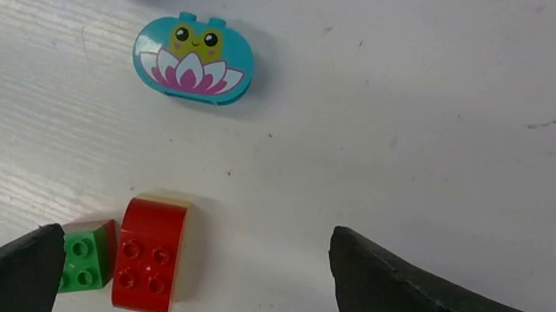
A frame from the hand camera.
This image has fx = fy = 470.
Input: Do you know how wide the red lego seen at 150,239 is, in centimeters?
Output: I'd say 3.2 centimeters.
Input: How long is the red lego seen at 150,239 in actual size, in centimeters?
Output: I'd put the red lego seen at 150,239 at 6.1 centimeters.
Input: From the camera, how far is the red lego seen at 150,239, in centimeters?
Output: Looks like 24.4 centimeters.
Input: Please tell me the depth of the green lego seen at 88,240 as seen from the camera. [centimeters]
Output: Around 24.4 centimeters.
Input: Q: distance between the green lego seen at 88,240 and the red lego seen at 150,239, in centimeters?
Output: Roughly 3.3 centimeters in a straight line.
